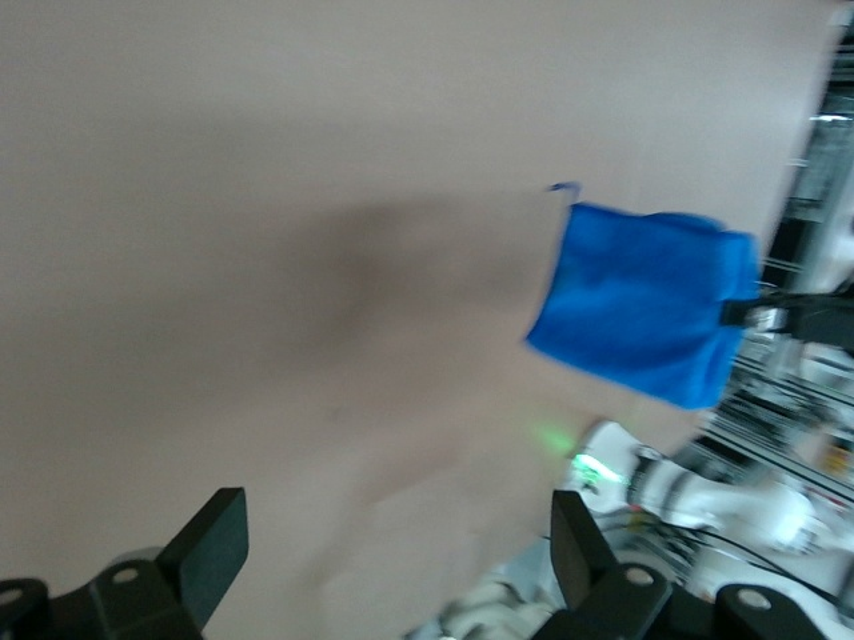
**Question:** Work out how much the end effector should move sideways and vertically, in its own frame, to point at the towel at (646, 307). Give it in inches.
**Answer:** To line the gripper up with the towel at (646, 307) in its own frame, it should move 7.5 inches to the right and 2.1 inches up.

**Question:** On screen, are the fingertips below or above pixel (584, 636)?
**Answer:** The fingertips appear above pixel (584, 636) in the camera image.

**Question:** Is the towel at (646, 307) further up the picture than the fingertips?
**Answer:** Yes.

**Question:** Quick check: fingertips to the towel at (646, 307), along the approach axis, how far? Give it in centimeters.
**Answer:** Along where the gripper points, the separation between its tips and the towel at (646, 307) is 27.8 centimeters.

